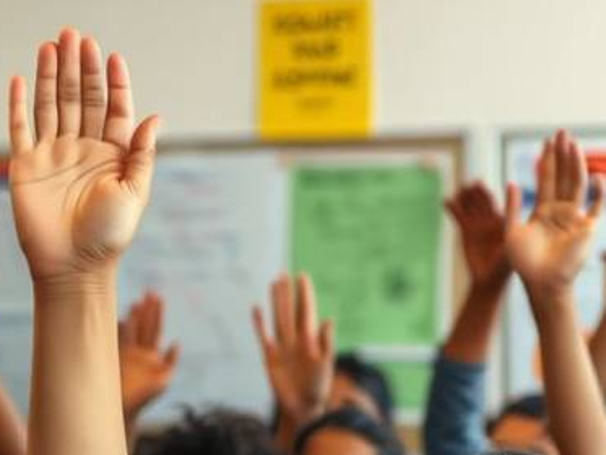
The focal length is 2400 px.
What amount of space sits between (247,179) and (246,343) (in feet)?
1.27

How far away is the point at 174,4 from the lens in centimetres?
566

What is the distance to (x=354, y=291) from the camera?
18.3 feet

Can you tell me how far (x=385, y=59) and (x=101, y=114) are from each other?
3.47 meters

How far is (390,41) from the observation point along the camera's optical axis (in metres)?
5.49

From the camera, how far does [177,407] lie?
18.7 feet

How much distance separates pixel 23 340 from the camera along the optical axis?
230 inches

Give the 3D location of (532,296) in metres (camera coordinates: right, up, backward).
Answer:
(0.30, -0.09, -3.14)

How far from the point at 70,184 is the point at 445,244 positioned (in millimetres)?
3522

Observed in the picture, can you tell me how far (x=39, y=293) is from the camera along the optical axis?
2.00 meters

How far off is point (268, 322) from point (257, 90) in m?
0.56

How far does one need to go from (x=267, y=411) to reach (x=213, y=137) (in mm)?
659

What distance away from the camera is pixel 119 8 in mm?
5716

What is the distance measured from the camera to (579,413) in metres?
3.05

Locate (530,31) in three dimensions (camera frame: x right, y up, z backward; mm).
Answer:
(504, 434, -5364)

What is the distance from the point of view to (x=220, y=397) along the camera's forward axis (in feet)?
18.6

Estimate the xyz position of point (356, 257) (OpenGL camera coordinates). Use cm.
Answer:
(12, -7, -557)

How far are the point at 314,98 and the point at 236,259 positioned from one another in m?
0.43
